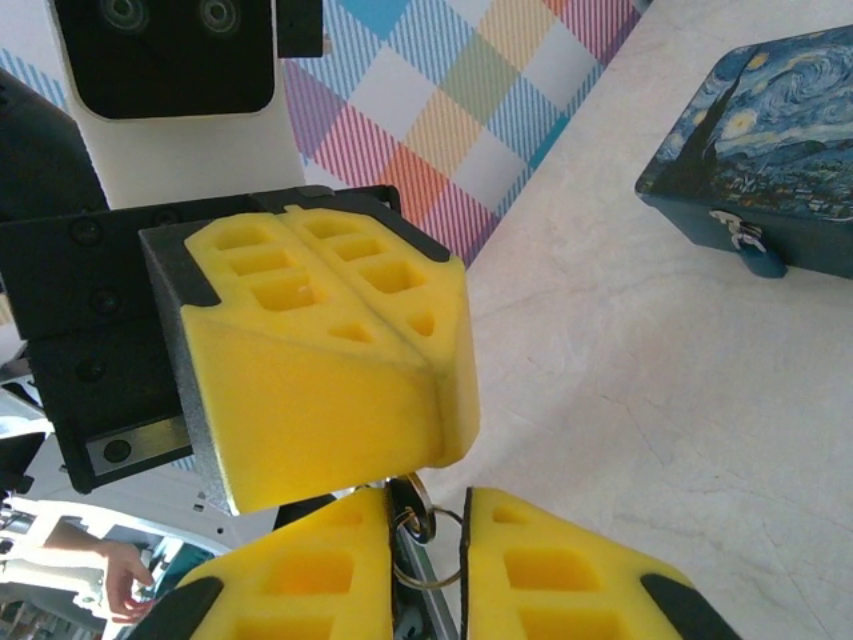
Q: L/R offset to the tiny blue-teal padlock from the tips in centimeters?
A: Right by 22.8 centimeters.
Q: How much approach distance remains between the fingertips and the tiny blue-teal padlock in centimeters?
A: About 26.5 centimeters.
